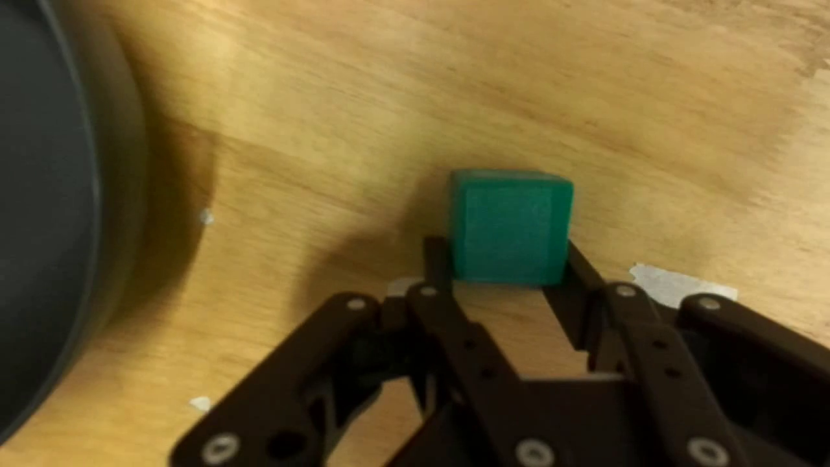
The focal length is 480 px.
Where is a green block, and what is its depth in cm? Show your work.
Location: (511, 205)
Opposite edges: (451, 223), (568, 230)
Apparent span = √((568 − 451)² + (230 − 223)²) = 117 px
Actual span ≈ 3.5 cm
Distance = focal length × actual span / apparent span = 480 × 3.5 / 117 = 14.4 cm
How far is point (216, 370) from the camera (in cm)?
17.9
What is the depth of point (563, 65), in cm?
15.5
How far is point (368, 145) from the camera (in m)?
0.160
